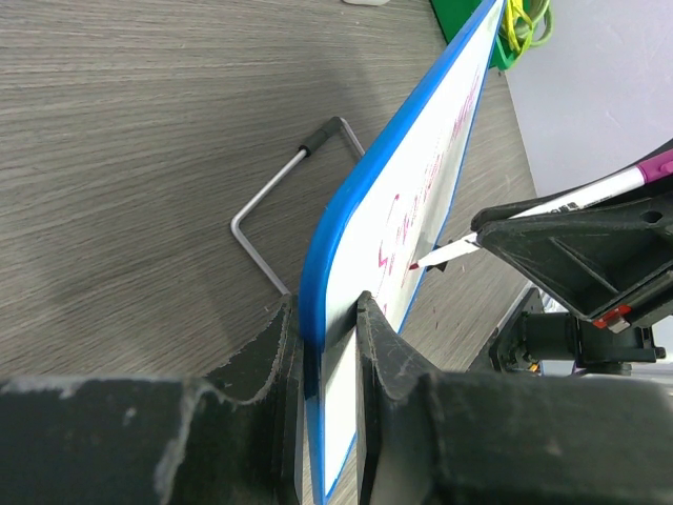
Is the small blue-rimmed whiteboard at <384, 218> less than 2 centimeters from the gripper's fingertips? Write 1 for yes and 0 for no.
0
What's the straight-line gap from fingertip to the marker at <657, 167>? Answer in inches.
About 7.2 inches.
